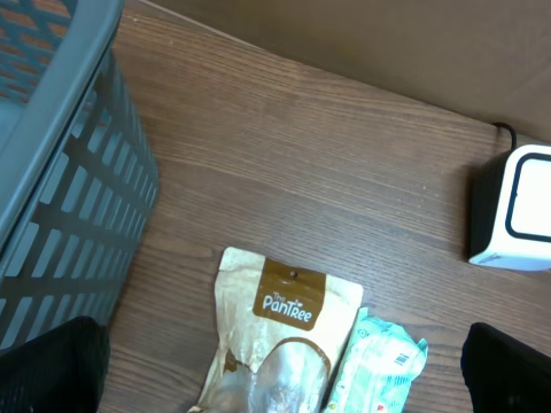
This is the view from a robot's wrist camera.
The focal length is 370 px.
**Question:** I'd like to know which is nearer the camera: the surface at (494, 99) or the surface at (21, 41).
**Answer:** the surface at (21, 41)

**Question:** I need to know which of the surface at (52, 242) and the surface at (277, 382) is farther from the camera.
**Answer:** the surface at (277, 382)

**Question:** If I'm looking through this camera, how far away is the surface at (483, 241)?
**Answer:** 378 millimetres

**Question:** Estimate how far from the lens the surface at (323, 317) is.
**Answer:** 377 millimetres

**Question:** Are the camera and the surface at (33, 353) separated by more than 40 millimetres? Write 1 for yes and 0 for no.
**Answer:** 1

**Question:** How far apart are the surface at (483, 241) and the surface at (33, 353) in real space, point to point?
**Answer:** 402 millimetres

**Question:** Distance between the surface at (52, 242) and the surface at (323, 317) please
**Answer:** 258 millimetres

